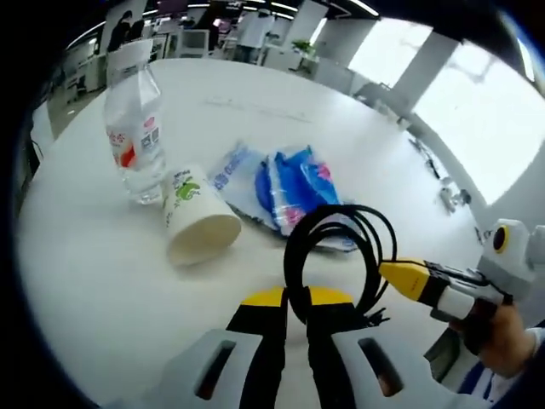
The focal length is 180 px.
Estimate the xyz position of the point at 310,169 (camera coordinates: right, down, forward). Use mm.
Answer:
(32, -62, 269)

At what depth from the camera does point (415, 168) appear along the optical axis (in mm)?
622

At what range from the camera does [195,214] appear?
0.127 metres

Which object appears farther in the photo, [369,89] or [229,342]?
[369,89]

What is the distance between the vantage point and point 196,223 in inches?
4.92

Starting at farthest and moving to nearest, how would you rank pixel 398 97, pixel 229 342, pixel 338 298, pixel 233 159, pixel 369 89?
pixel 369 89
pixel 398 97
pixel 233 159
pixel 338 298
pixel 229 342

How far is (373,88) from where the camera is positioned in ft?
6.028

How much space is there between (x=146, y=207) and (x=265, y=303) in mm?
188

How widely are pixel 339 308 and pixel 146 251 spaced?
0.188 m

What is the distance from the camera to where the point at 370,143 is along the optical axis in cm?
52.5

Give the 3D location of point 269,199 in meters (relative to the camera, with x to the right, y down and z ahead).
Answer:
(-0.025, -0.013, 0.223)

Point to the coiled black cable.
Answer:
[335, 248]

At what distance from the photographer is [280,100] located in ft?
1.515

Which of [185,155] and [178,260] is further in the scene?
[185,155]

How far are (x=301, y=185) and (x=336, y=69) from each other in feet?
6.560

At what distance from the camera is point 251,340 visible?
0.178 ft

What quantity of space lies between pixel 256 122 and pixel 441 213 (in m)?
0.684

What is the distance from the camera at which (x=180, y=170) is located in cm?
15.1
